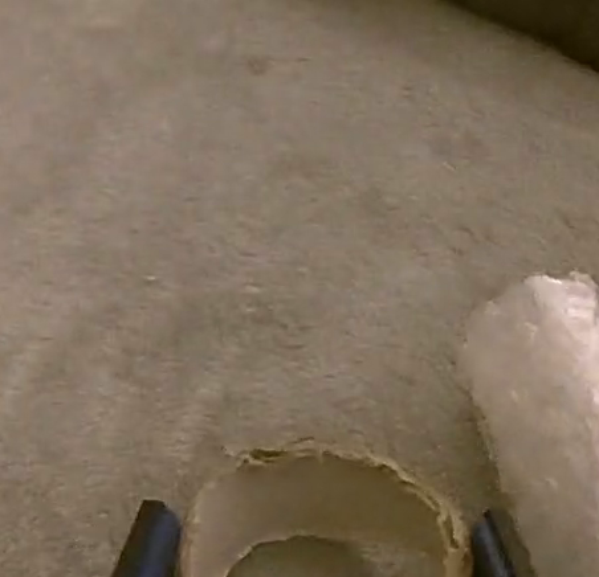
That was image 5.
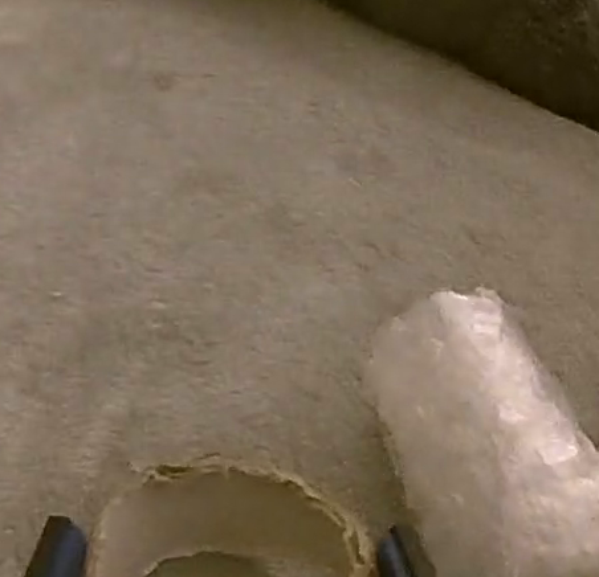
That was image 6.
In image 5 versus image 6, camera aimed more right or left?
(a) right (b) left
(b) left
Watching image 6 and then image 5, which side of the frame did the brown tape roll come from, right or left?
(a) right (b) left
(b) left
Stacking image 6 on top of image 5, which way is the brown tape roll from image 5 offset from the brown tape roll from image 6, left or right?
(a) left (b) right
(b) right
